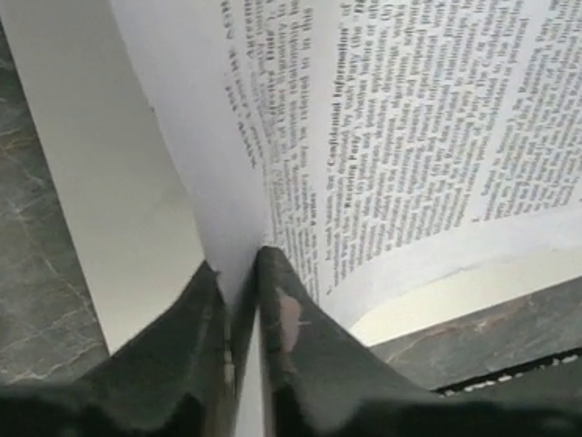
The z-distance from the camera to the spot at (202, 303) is 4.3in.
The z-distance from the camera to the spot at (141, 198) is 7.2in.
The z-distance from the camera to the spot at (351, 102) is 6.9in.
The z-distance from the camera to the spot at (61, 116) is 6.2in.
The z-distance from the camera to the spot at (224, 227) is 5.1in.
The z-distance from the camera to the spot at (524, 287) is 11.6in.
